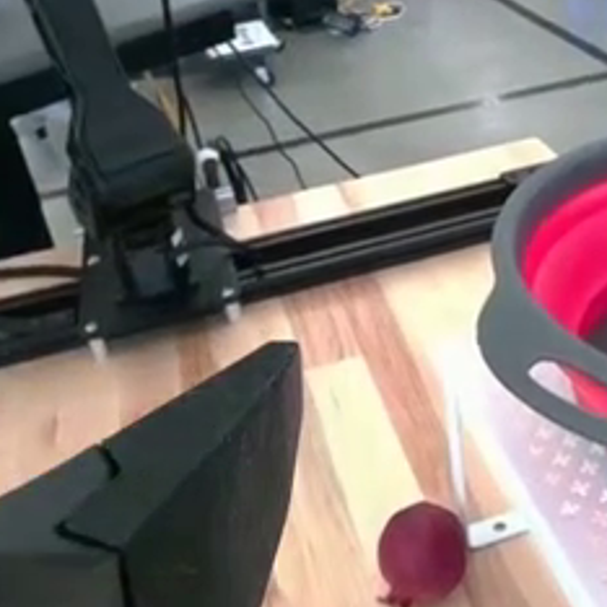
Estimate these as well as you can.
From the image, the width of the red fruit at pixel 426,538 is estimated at 4 cm.
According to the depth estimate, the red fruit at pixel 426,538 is 43 cm from the camera.
